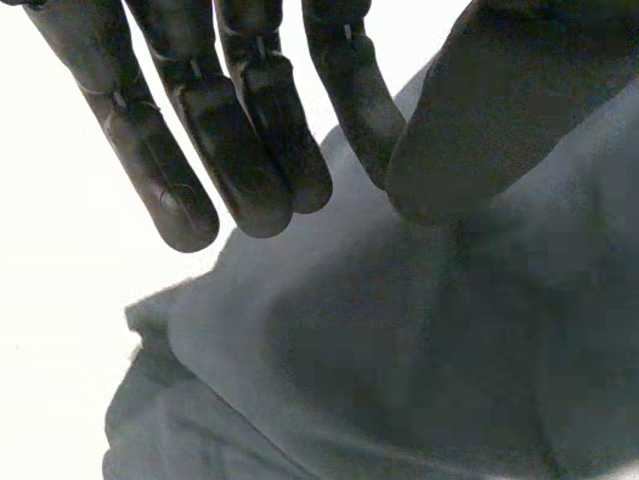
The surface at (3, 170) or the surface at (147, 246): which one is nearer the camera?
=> the surface at (3, 170)
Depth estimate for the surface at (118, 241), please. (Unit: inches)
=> 23.1 inches
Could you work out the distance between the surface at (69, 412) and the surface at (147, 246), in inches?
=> 8.4 inches
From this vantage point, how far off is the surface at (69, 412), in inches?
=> 21.7 inches
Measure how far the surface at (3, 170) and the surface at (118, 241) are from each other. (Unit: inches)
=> 5.7 inches
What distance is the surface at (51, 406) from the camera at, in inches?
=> 21.3 inches
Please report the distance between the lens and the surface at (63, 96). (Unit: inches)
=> 22.0 inches
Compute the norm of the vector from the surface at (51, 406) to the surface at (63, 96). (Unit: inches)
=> 14.2 inches
